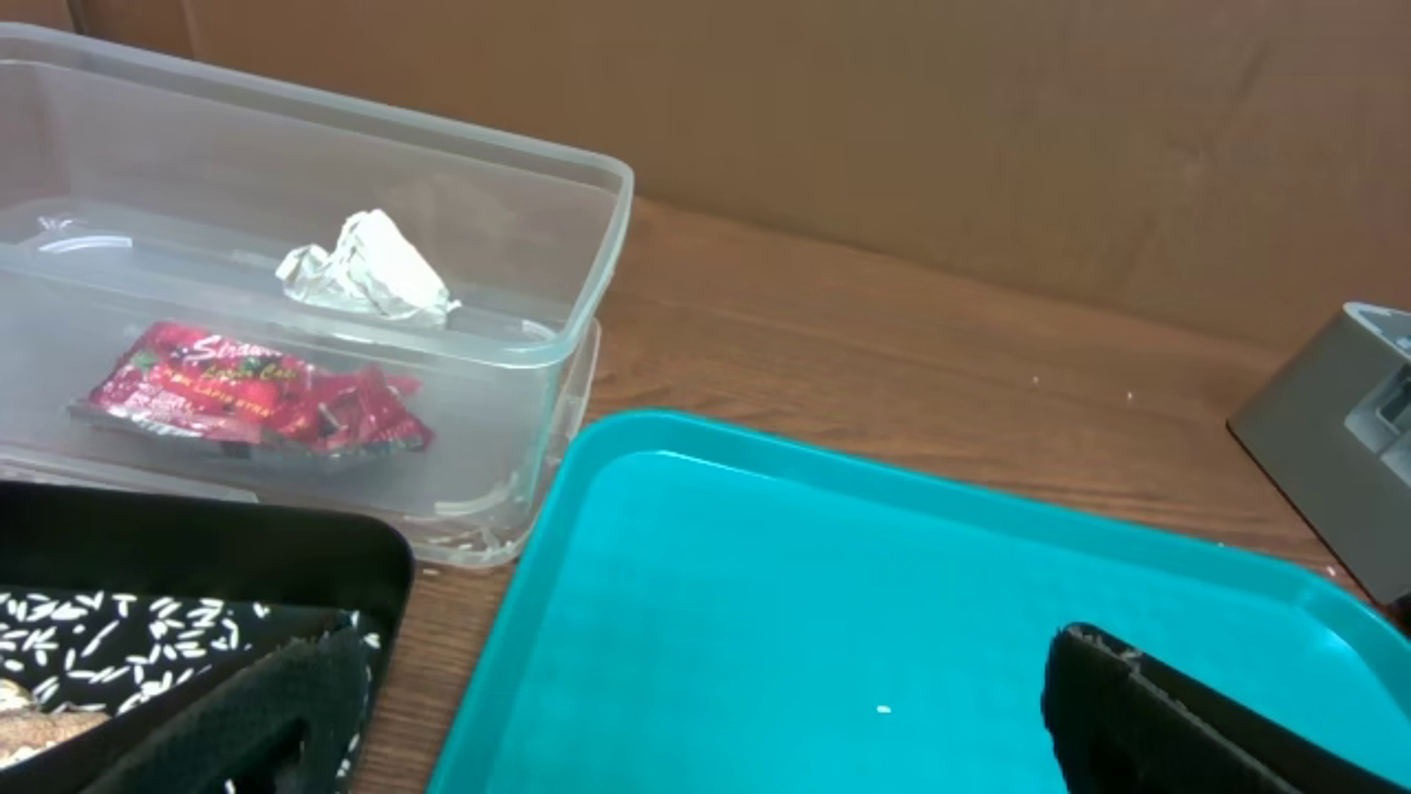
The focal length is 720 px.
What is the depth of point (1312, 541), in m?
0.419
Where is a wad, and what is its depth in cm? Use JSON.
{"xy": [369, 267], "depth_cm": 33.2}
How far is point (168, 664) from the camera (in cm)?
22.6
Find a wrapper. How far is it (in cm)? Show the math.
Location: (248, 391)
Edge pixels: (113, 369), (434, 438)
Span in pixels = √((434 - 113)² + (438 - 369)²) = 328 px
Real span ≈ 11.0 cm
Distance = focal length · real span / span in pixels = 720 · 11.0 / 328 = 24.1 cm
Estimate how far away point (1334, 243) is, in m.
0.582
